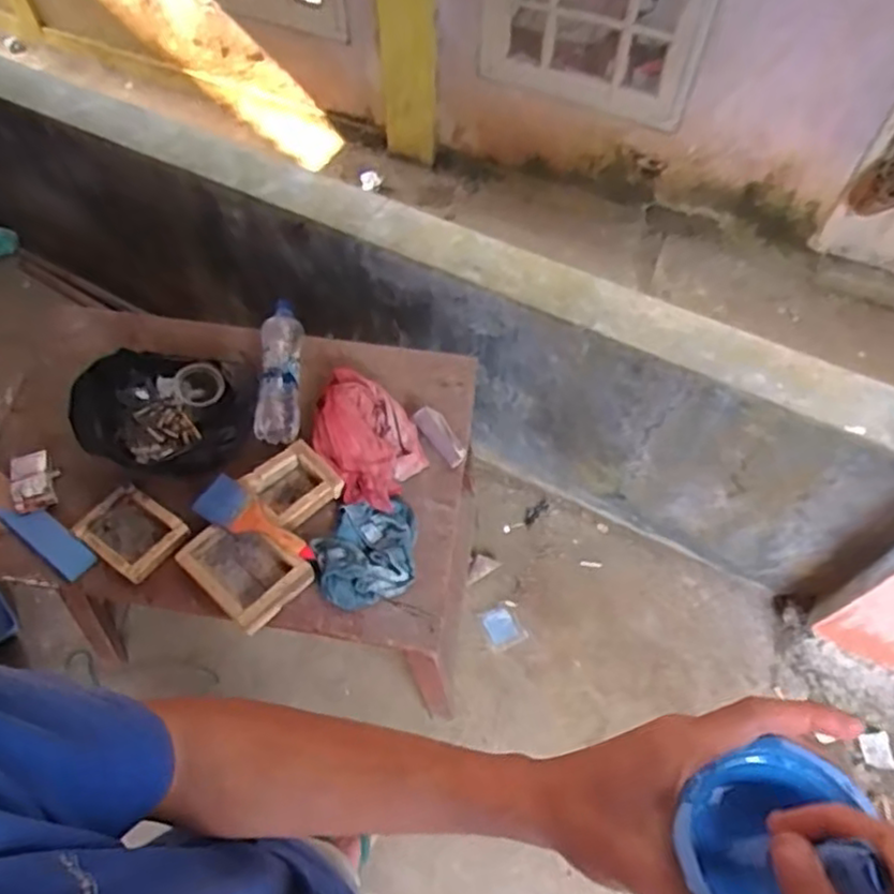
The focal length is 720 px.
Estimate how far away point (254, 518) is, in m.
0.993
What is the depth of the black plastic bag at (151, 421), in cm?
105.9
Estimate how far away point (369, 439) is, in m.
1.039
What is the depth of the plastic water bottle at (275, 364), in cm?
112.7
